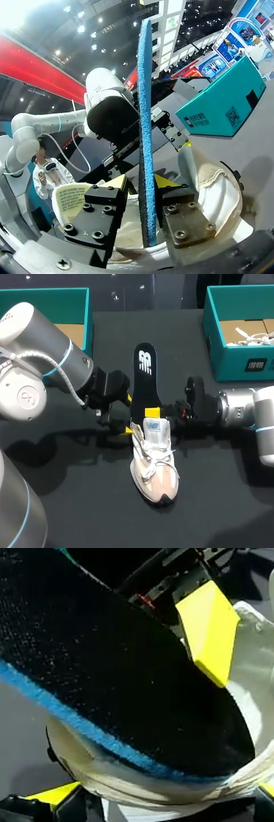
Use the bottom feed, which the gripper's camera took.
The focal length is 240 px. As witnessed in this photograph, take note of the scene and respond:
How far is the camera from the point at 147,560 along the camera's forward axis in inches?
5.75

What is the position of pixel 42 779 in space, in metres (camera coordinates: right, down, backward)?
(-0.091, 0.083, -0.195)

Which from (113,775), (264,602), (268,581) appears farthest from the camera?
(268,581)

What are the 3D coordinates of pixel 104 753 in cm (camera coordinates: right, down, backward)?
(-1.5, 3.0, -10.2)

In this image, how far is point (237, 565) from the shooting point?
41.1 cm

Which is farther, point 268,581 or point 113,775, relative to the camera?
point 268,581

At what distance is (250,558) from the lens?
0.43m

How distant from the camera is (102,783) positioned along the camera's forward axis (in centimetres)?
10.7

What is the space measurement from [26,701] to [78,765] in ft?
0.59

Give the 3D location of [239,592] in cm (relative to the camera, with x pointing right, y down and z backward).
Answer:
(16.1, -15.6, -34.0)

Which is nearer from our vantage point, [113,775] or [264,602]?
[113,775]

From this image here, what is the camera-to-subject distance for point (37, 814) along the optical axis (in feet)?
0.20

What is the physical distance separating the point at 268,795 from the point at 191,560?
0.449 ft

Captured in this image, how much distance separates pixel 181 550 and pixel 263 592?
0.939 ft

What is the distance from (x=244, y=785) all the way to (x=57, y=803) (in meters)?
0.09

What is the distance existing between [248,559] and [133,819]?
532 millimetres

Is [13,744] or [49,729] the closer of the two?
[49,729]

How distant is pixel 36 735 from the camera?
0.738 ft

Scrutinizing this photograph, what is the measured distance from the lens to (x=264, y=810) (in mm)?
86

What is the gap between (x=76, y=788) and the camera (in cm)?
10.6

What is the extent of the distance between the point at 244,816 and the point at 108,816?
105 mm

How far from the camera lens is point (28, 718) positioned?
0.787 ft

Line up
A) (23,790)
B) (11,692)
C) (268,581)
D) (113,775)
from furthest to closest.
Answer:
1. (268,581)
2. (11,692)
3. (23,790)
4. (113,775)
